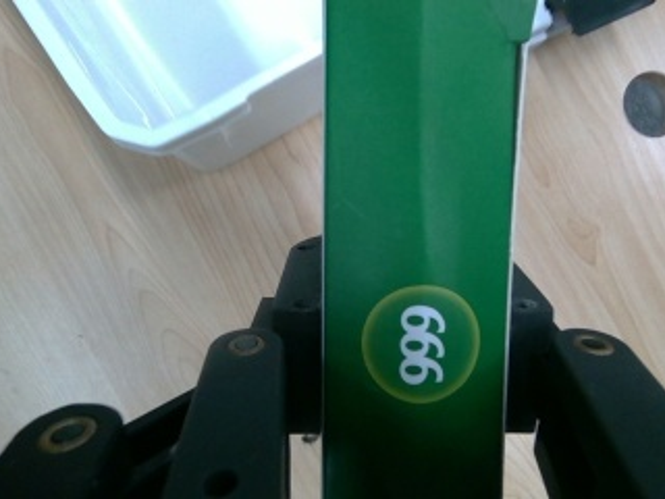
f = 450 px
If I'm looking through this camera, how far away is the point at (628, 115)? Round it.
Answer: 32 cm
Check whether the camera can see a green box.
Answer: yes
What's the z-distance of the point at (566, 23) from the camera? Round it.
Answer: 29 cm
